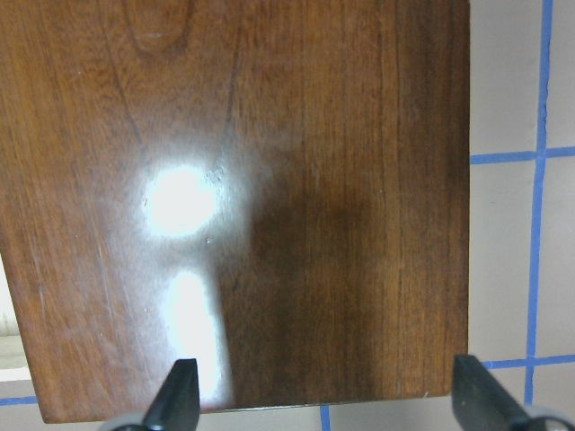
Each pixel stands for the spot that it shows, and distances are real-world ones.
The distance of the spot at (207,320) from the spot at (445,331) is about 0.137 m.
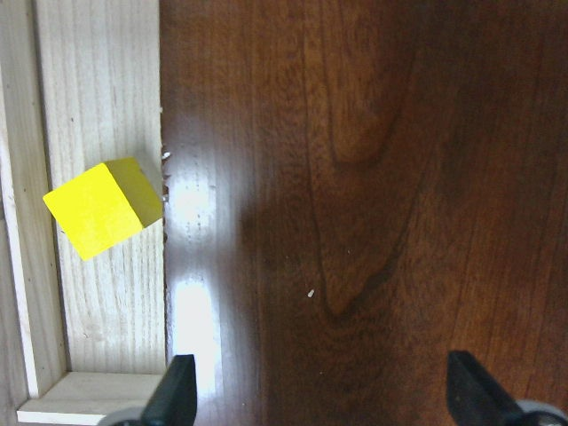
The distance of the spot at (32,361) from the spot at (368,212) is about 0.270 m.
